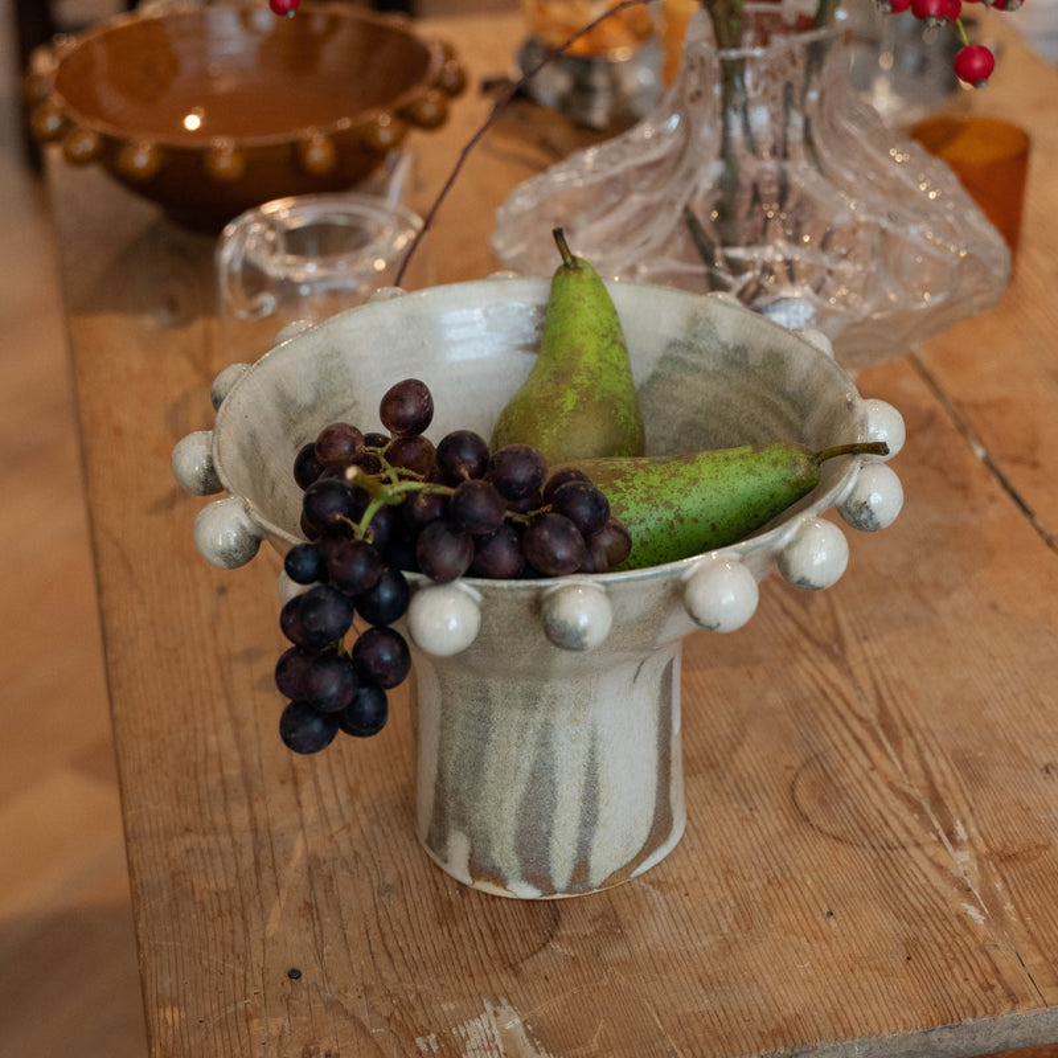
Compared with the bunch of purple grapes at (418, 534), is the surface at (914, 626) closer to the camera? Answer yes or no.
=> No.
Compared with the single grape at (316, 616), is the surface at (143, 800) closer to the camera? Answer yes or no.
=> No.
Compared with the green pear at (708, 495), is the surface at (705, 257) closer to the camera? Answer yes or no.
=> No.
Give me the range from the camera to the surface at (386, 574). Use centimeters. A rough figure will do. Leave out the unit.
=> 73
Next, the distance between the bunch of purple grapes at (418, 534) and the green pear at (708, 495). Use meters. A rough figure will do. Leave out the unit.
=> 0.13
